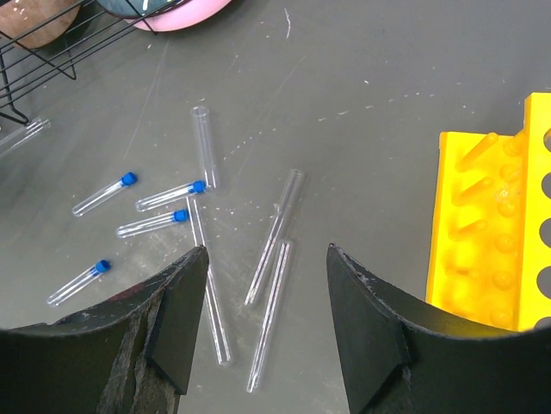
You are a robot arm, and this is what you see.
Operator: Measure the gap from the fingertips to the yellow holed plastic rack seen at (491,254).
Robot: Approximately 9.4 inches.
